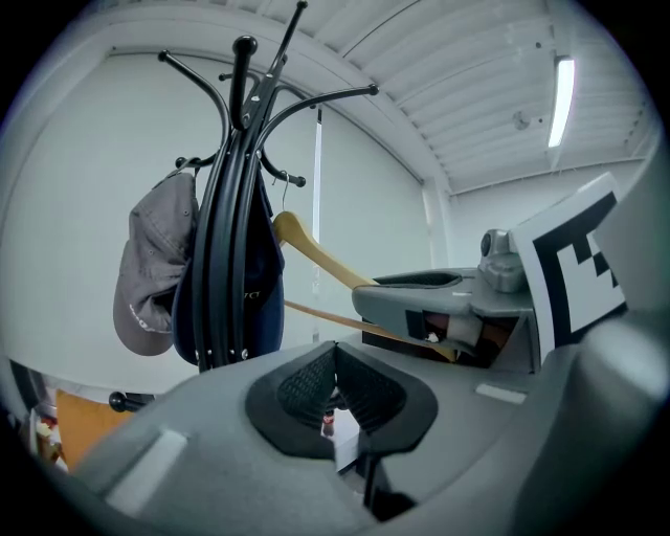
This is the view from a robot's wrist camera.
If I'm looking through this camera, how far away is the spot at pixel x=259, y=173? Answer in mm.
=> around 195 mm
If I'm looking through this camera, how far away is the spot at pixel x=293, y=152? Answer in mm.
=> around 730 mm
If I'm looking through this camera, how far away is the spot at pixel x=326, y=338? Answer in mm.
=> around 761 mm
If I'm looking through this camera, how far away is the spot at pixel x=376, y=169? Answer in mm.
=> around 1241 mm
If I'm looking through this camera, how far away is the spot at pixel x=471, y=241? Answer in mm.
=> around 2271 mm
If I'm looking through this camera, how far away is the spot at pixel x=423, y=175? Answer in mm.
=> around 1912 mm
